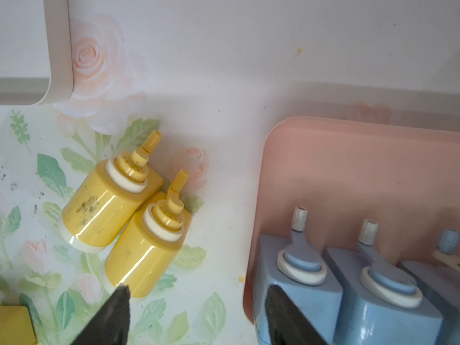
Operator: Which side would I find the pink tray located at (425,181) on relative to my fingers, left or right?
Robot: Right, judging by the image.
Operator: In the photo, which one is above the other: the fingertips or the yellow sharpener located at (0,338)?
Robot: In the photo, the fingertips are above the yellow sharpener located at (0,338).
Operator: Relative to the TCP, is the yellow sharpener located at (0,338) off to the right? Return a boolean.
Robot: false
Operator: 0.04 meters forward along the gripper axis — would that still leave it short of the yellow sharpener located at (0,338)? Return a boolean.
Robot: true
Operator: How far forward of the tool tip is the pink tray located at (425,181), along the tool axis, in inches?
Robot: 4.8 inches in the pointing direction.
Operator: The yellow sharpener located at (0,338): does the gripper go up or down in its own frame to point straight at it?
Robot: Shift down.
